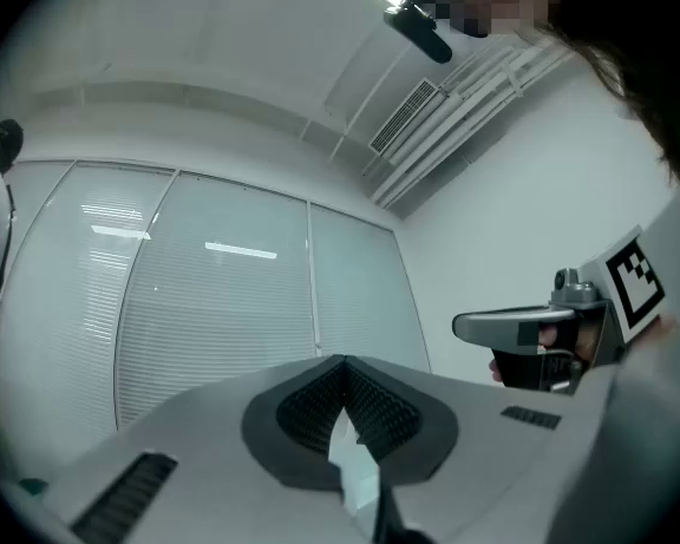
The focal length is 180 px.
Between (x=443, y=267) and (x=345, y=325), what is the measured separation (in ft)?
3.71

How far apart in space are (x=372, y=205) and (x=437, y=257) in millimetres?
961

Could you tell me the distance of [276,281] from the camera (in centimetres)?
105.8

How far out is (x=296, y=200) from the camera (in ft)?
4.71

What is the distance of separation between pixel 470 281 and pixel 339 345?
122.7cm

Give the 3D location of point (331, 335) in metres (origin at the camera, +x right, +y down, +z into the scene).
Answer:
(-0.056, 0.404, 1.087)

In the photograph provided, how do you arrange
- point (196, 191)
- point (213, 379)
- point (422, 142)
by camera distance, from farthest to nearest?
point (422, 142)
point (196, 191)
point (213, 379)

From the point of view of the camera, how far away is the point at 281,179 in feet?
4.71

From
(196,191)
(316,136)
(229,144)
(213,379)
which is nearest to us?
(213,379)

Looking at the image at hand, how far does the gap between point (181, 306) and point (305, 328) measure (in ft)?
2.25

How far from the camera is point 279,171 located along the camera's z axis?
57.55 inches

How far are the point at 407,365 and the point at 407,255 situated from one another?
3.855 ft

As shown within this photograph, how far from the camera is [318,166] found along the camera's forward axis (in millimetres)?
1817

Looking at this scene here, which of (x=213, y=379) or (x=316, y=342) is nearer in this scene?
(x=213, y=379)

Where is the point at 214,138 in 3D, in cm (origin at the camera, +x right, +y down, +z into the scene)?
(-116.7, -123.5, 121.2)

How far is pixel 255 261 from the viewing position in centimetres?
103.4

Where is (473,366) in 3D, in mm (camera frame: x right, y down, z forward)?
(1068, 759, 1123)

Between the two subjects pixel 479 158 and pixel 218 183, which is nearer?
pixel 218 183

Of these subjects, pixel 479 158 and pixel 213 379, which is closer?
pixel 213 379

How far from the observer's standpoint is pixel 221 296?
2.776 feet

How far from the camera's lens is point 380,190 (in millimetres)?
1979

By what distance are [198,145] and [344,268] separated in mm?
1664

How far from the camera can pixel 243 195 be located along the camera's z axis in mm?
1176
